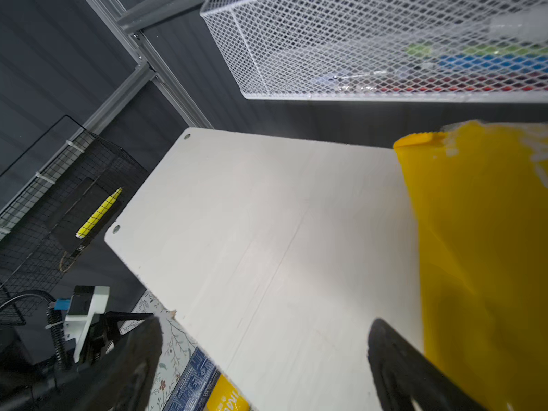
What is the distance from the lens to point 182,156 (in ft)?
1.081

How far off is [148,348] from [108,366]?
0.018m

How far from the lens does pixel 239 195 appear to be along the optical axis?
240 millimetres

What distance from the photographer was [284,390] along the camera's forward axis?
140 millimetres

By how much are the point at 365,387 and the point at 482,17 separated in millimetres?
266

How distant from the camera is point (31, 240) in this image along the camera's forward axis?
502 mm

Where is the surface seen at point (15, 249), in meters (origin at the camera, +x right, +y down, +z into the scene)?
(-0.571, 0.090, 0.486)

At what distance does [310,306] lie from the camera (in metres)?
0.158

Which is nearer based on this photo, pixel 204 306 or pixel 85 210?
pixel 204 306

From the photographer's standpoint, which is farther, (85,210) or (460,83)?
(85,210)

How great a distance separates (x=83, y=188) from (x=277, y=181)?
55.7 cm

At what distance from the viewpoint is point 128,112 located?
0.600 meters

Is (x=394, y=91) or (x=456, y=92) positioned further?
(x=394, y=91)

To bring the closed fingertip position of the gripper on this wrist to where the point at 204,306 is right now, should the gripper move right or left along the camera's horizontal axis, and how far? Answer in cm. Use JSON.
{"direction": "left", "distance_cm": 5.3}

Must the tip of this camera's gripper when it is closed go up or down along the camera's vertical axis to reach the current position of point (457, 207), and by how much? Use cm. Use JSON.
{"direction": "up", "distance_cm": 4.8}

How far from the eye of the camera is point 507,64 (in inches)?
6.94

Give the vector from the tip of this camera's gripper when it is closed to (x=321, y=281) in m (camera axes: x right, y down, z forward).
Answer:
(0.037, 0.001, 0.067)

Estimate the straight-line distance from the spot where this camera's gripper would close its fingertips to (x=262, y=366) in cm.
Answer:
7.4

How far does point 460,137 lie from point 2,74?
72.6 cm

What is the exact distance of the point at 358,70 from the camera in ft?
0.774

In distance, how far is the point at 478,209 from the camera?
112 mm

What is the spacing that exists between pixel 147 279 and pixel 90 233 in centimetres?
34.9

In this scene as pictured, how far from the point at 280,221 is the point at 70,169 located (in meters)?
0.593

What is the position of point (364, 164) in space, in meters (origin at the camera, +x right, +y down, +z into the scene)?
(0.075, -0.033, 0.196)

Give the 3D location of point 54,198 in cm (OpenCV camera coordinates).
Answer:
(-51.3, -1.5, 51.5)

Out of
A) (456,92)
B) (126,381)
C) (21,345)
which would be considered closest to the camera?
(126,381)

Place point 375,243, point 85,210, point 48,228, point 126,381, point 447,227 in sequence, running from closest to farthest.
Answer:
point 126,381 → point 447,227 → point 375,243 → point 85,210 → point 48,228
